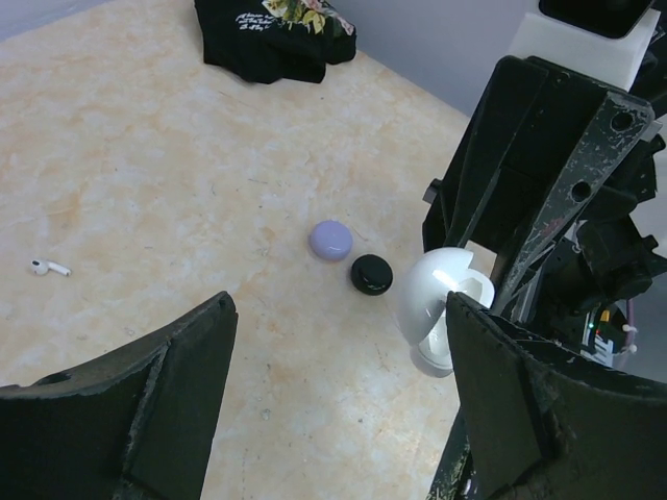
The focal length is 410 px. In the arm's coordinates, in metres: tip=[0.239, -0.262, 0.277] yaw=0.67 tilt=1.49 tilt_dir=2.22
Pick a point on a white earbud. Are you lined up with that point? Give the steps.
White earbud: pixel (40, 266)
Where the gripper would land if lowered straight down: (273, 438)
Gap right in the picture ≈ -0.229 m
Gap up in the picture ≈ 0.128 m
Picture right, in the arm's axes = (cos(yaw), sin(yaw)) = (cos(0.67), sin(0.67)) = (0.784, 0.621)
Picture up, in the arm's axes = (-sin(yaw), cos(yaw)) = (-0.621, 0.784)
Move = gap right * picture right + gap up * picture up = -0.229 * (0.784, 0.621) + 0.128 * (-0.621, 0.784) = (-0.259, -0.042) m
Target = tip + move = (0.239, -0.262) + (-0.259, -0.042) = (-0.020, -0.304) m
Length of the move = sqrt((-0.259)^2 + (-0.042)^2) = 0.262 m
Lined up (within 0.02 m)? 0.262 >= 0.02, so no
